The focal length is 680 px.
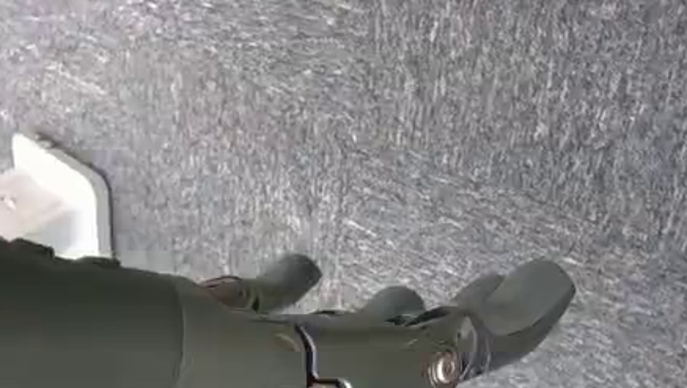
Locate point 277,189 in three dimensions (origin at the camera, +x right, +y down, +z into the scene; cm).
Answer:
(-8.7, -0.6, 91.7)

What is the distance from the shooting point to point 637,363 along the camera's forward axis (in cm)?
64.5

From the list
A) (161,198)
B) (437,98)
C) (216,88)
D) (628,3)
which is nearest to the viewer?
(628,3)

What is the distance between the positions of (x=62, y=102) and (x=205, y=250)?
1.298ft

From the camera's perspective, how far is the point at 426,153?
0.736m

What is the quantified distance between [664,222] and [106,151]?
0.907m

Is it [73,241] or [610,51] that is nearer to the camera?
[610,51]

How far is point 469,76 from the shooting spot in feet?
2.204

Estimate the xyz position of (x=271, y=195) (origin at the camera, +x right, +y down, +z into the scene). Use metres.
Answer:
(-0.096, 0.002, 0.929)

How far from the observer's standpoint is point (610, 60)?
576mm

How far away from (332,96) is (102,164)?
0.561m

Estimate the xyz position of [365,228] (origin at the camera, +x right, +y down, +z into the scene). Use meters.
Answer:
(0.028, 0.042, 0.832)

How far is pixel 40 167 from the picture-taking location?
1305 mm

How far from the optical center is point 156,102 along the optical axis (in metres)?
1.034

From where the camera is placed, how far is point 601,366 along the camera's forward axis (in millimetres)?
674

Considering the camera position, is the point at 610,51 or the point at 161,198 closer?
the point at 610,51

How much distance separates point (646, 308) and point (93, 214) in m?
0.944

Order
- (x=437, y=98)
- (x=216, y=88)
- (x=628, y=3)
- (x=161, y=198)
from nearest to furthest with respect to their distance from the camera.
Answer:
(x=628, y=3) < (x=437, y=98) < (x=216, y=88) < (x=161, y=198)

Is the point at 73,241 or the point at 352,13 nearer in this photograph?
the point at 352,13

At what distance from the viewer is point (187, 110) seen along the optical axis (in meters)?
0.992

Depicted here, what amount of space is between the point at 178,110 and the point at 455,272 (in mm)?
488

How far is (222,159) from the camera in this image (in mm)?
974

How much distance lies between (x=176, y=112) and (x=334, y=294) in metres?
0.356
